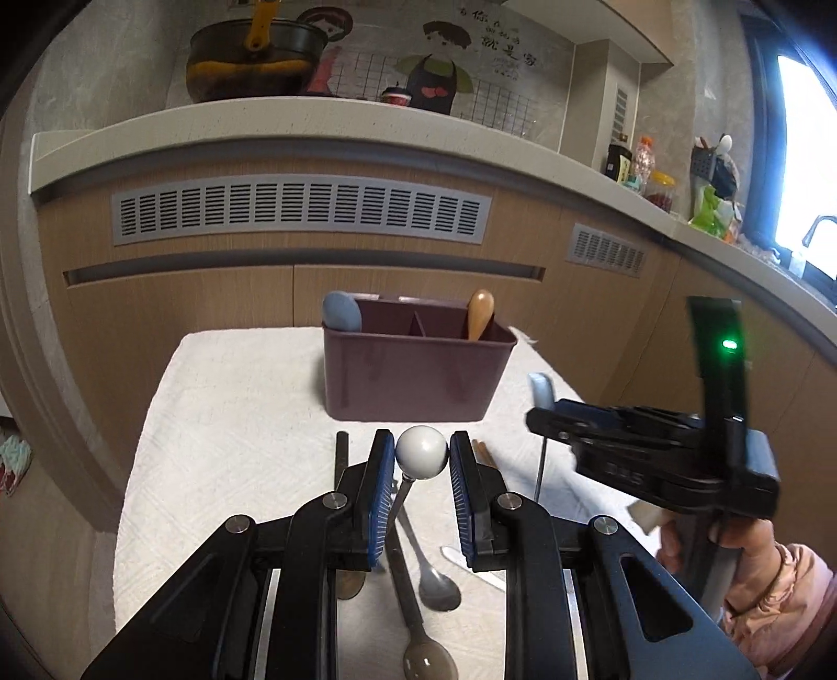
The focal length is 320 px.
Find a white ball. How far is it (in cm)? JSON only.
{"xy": [422, 447], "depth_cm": 11.9}
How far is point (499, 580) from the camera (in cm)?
19.8
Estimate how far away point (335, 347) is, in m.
0.275
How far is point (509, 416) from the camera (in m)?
0.374
